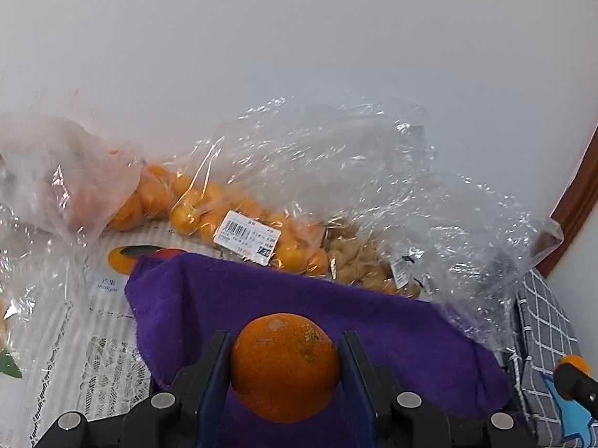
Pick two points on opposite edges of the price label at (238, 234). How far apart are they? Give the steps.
Physical size ≈ 5.9 cm
Edge pixels: (218, 226), (274, 250)
Apparent size = √((274 − 218)² + (250 − 226)²) = 61 px
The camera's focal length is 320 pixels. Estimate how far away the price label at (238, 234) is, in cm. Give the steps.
Distance from the camera = focal length × physical size ÷ apparent size = 320 × 5.9 ÷ 61 = 31.0 cm
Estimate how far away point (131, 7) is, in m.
0.242
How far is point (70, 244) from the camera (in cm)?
21.4
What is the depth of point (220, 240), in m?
0.306
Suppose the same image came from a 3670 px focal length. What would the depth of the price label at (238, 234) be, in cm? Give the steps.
Distance from the camera = focal length × physical size ÷ apparent size = 3670 × 5.9 ÷ 61 = 355.0 cm
